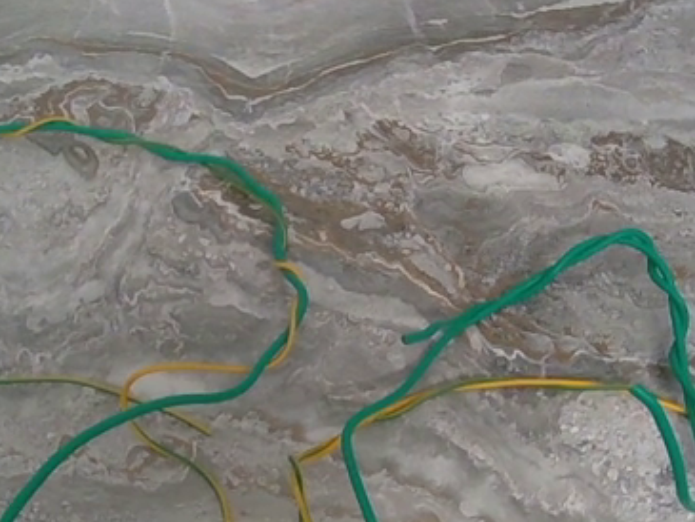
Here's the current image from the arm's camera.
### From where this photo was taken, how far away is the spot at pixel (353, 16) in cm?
34.2 cm

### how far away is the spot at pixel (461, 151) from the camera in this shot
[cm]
30.7 cm

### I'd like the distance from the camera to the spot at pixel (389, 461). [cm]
23.9 cm

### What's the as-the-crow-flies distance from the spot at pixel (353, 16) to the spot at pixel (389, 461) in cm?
20.3 cm

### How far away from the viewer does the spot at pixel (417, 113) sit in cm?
31.6 cm

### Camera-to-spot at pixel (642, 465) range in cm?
24.4 cm

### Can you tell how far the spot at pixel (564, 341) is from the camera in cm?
26.6 cm

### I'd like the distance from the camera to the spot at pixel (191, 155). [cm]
29.1 cm

